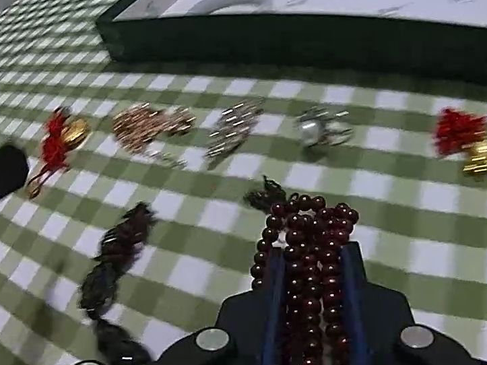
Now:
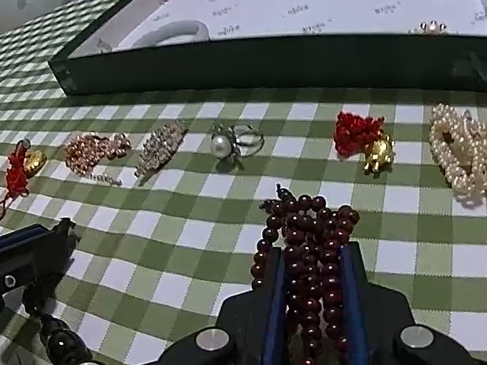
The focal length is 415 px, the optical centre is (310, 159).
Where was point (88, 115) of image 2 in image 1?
[138, 84]
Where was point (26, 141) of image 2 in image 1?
[65, 109]
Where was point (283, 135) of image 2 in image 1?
[376, 125]
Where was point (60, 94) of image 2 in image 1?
[102, 59]
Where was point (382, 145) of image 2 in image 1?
[486, 146]
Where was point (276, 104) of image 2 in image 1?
[362, 89]
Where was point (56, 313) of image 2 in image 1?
[112, 315]
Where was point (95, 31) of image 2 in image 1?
out of view
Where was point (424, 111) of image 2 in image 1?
out of view
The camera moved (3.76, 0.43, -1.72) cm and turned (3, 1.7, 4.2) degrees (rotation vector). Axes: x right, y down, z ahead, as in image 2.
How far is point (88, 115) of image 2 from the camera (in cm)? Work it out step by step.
Same point in image 1: (138, 84)
Lens distortion: too large to triangulate
Depth by eye ≈ 26.8 cm
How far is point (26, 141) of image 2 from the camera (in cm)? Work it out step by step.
Same point in image 1: (65, 109)
Lens distortion: too large to triangulate
Depth by eye ≈ 25.5 cm
